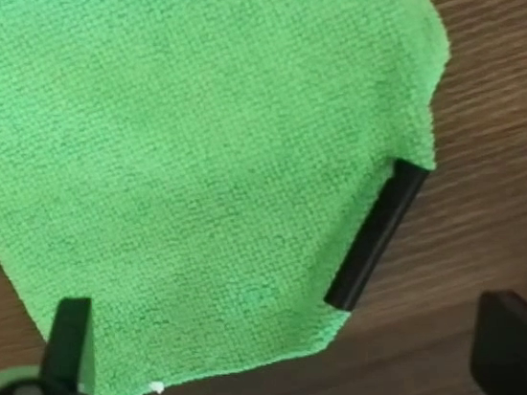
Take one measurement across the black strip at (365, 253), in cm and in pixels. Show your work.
Actual size ≈ 5.3 cm
Edges: (336, 308), (414, 165)
Size in the image = √((414 − 336)² + (308 − 165)²) = 163 px
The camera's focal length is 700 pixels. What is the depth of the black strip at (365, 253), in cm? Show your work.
Distance = focal length × actual size ÷ size in the image = 700 × 5.3 ÷ 163 = 22.8 cm
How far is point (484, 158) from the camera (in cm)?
23.1
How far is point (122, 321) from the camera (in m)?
0.25
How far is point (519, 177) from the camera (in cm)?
23.2
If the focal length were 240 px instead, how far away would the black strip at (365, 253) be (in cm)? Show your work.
Distance = focal length × actual size ÷ size in the image = 240 × 5.3 ÷ 163 = 7.8 cm
